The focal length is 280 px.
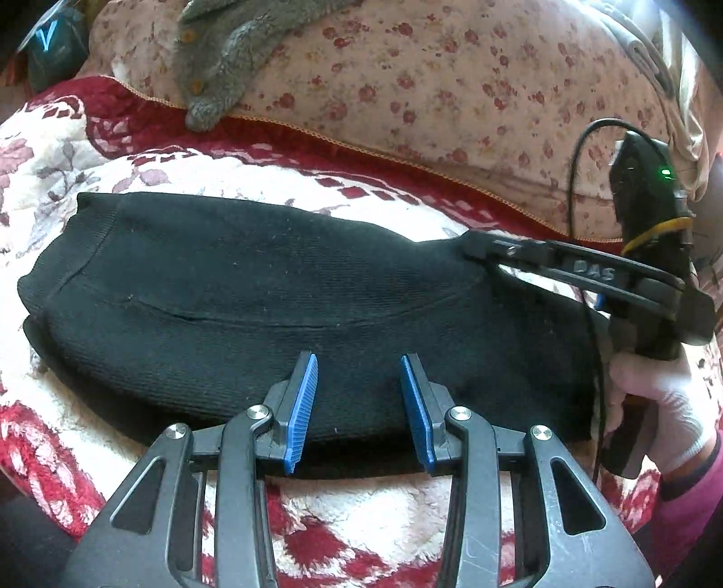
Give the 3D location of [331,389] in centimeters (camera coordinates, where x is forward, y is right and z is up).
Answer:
(11.3, -1.3, -4.0)

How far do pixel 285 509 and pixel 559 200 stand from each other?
54.6 centimetres

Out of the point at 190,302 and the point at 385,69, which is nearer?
the point at 190,302

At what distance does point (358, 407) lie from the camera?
4.30 inches

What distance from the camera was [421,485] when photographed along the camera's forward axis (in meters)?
0.12

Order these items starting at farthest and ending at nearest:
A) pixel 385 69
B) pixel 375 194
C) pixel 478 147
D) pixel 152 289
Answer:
1. pixel 478 147
2. pixel 385 69
3. pixel 375 194
4. pixel 152 289

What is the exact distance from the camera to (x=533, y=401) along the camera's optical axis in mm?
138

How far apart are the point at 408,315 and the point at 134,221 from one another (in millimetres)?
173

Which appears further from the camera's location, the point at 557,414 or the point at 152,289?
the point at 557,414

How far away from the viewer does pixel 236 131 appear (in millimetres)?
306

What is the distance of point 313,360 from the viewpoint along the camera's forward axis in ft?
0.36

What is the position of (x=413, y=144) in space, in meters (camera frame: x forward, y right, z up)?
(0.353, 0.075, 0.213)

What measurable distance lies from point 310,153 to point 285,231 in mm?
221

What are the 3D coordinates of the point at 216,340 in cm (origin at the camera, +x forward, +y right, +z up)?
(10.9, -6.4, -2.0)

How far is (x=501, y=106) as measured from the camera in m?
0.33

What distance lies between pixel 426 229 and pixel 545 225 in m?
0.32

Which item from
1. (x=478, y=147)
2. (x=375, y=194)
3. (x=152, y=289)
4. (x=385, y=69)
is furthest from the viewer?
(x=478, y=147)

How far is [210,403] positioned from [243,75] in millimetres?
409

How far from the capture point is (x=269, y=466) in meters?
0.06

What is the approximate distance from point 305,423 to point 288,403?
1.2cm

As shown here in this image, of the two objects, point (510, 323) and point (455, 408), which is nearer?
point (455, 408)

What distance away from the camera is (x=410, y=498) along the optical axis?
0.368 ft

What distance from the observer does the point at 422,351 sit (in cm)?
13.8
